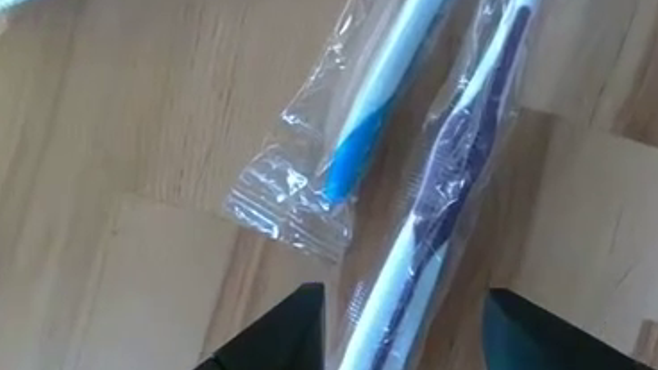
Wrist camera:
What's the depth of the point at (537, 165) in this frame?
Its depth is about 5.3 in.

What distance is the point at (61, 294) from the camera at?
It's about 5.6 in away.

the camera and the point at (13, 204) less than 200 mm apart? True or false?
True

